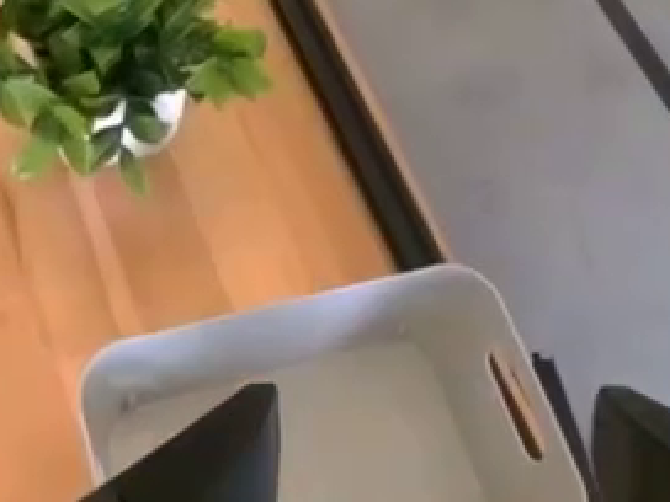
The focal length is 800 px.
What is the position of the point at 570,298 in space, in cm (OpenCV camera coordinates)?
(44.6, 9.2, 150.8)

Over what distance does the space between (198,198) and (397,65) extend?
1.300 metres

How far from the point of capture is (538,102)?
173.0 cm

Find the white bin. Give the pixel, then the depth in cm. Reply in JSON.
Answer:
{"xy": [331, 454], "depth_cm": 39.6}

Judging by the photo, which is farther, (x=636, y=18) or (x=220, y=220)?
(x=636, y=18)

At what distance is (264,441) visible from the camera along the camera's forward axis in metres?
0.091

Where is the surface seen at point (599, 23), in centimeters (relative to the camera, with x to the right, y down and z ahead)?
(61.8, -52.9, 189.3)

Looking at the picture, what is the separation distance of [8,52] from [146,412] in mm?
171

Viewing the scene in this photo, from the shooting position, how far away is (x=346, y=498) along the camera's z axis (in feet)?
1.272

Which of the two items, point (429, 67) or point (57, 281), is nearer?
point (57, 281)

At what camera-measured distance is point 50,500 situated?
36.1 cm

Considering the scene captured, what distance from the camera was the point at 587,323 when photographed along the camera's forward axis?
1.489m

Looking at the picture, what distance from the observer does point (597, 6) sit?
1918mm

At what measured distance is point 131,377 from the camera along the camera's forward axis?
347 millimetres

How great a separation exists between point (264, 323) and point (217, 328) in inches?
0.91

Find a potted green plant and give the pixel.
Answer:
[70, 20]

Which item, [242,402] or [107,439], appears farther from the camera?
[107,439]

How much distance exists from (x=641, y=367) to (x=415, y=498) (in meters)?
1.203

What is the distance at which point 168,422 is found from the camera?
0.385 meters
